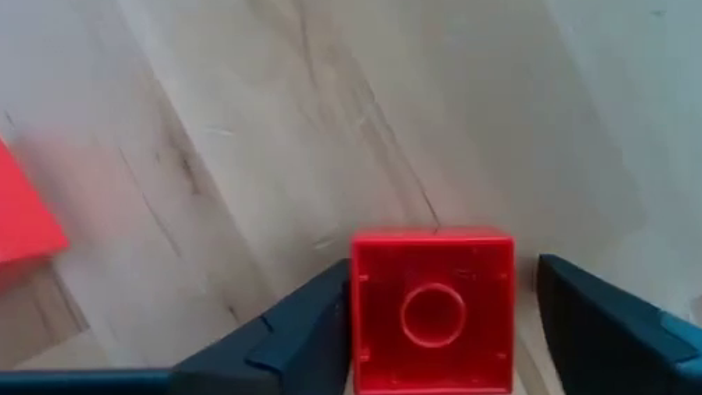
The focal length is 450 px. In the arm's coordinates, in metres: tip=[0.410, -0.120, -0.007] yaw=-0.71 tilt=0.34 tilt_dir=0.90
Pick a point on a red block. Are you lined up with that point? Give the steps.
Red block: pixel (433, 311)
Spot straight below the gripper: (452, 275)
Gap right in the picture ~ -0.005 m
Gap up in the picture ~ -0.003 m
Picture right, in the arm's axes = (cos(yaw), sin(yaw)) = (cos(-0.71), sin(-0.71)) = (0.758, -0.652)
Picture up, in the arm's axes = (-sin(yaw), cos(yaw)) = (0.652, 0.758)
Move = gap right * picture right + gap up * picture up = -0.005 * (0.758, -0.652) + (-0.003) * (0.652, 0.758) = (-0.006, 0.001) m
Target = tip + move = (0.410, -0.120) + (-0.006, 0.001) = (0.404, -0.119) m
Length of the move = sqrt((-0.006)**2 + 0.001**2) = 0.006 m
Lined up (within 0.02 m)? 0.006 < 0.02, so yes
